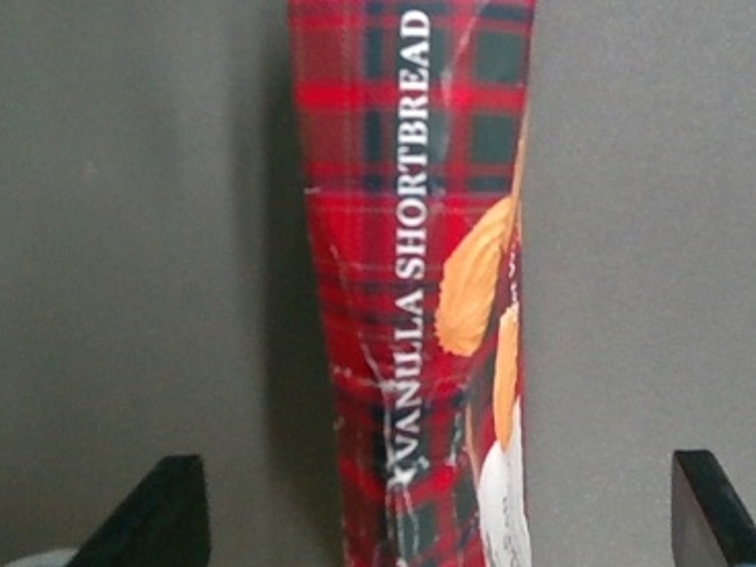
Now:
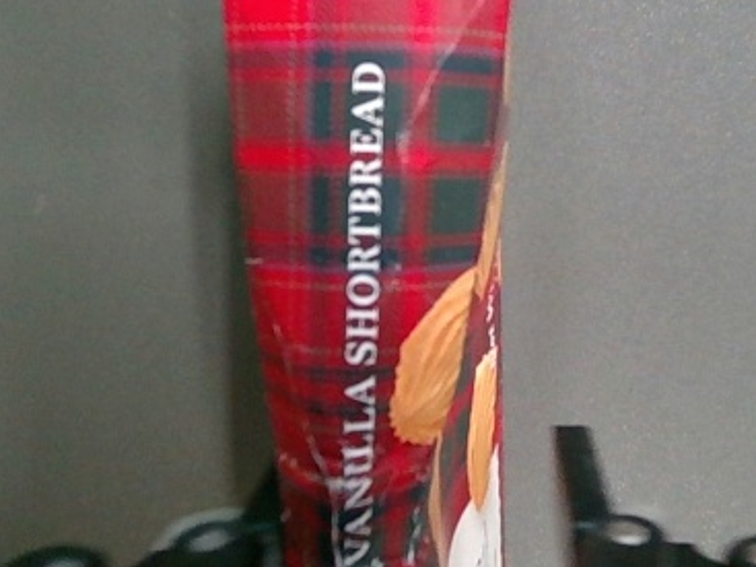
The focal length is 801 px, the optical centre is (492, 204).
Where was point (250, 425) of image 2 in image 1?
[285, 380]
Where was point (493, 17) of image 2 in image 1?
out of view
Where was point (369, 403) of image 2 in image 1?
[417, 313]
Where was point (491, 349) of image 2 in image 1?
[513, 304]
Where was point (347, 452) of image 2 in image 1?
[398, 357]
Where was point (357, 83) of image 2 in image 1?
[405, 29]
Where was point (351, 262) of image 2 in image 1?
[400, 188]
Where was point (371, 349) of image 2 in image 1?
[419, 265]
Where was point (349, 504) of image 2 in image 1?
[399, 403]
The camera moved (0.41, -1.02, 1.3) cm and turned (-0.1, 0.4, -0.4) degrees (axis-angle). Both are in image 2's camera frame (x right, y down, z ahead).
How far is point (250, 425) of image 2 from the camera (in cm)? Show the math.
Same point in image 1: (285, 380)
Lens distortion: small
Without the rotation = (285, 380) rotated by (0.1, -0.4, 0.4) degrees = (278, 377)
Shift in y = 377 - 425 = -48 px
Pixels from centre = 377 - 204 = 173 px
Depth = (focal length * move down - pixels from centre * move ahead) / shift = (801 * (-1.02) - 173 * 1.3) / (-48) = (-817.02 - 224.9) / (-48) = -1041.92 / (-48) = 21.7 cm
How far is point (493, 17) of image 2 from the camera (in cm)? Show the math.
Same point in image 1: out of view, so can't triangulate
Depth ~ 11.0 cm
